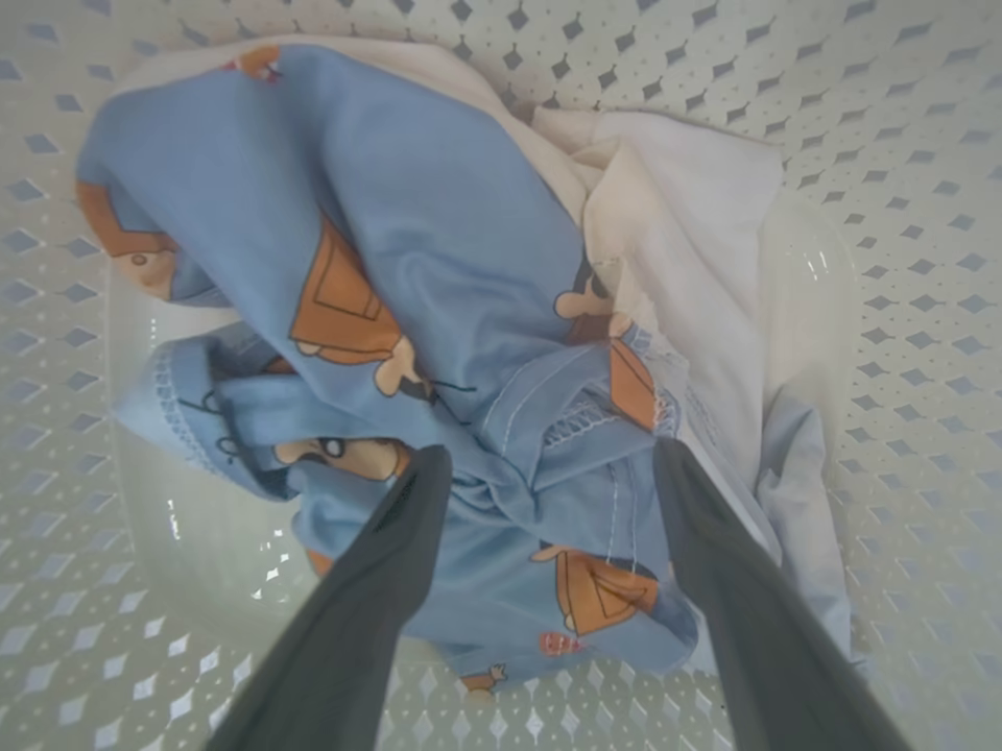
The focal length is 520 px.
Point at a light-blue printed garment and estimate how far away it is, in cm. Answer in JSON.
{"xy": [305, 194], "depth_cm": 10.9}
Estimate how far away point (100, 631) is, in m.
0.144
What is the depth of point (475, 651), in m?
0.175
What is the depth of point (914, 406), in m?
0.164
